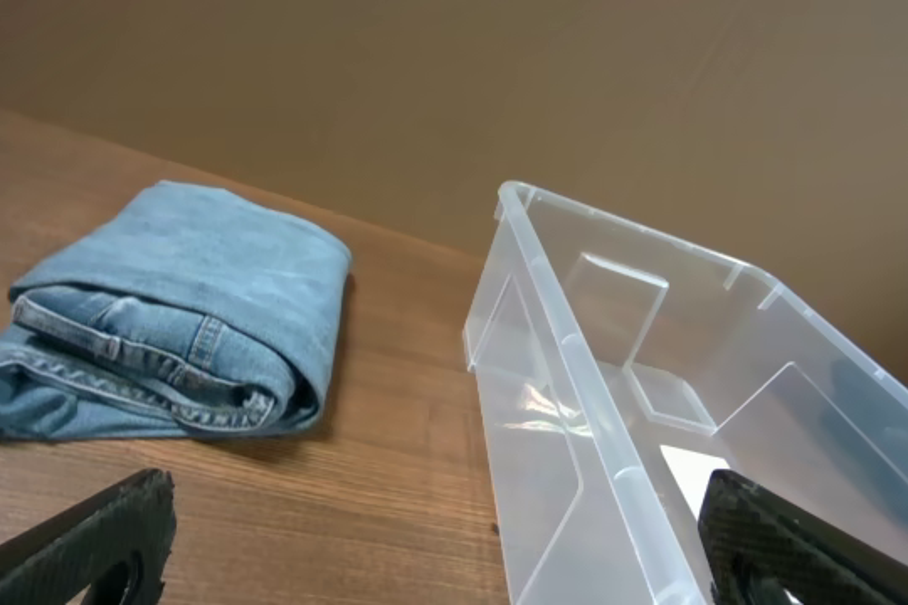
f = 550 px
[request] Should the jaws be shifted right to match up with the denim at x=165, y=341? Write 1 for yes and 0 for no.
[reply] 0
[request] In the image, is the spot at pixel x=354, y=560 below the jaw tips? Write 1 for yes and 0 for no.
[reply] 1.
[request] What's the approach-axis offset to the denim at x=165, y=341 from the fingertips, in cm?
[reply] About 17.3 centimeters.
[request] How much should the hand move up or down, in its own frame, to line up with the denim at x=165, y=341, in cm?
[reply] Down 7.0 centimeters.
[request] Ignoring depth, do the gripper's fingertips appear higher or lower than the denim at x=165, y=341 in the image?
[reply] Lower.
